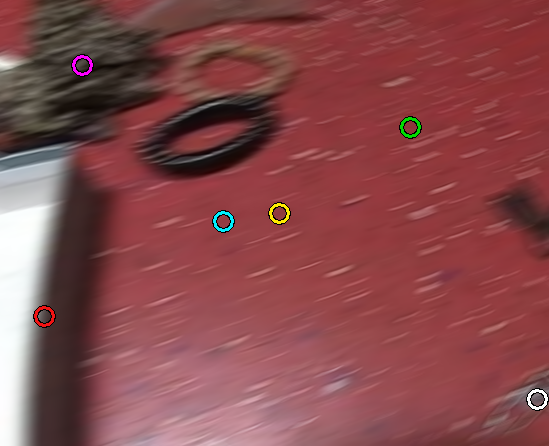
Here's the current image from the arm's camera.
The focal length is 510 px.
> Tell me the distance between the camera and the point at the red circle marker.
about 16.7 centimetres
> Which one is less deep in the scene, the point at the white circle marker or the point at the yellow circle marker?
the point at the white circle marker
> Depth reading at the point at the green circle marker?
about 24.1 centimetres
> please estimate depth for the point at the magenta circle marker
about 23.9 centimetres
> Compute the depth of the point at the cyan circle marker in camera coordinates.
about 21.9 centimetres
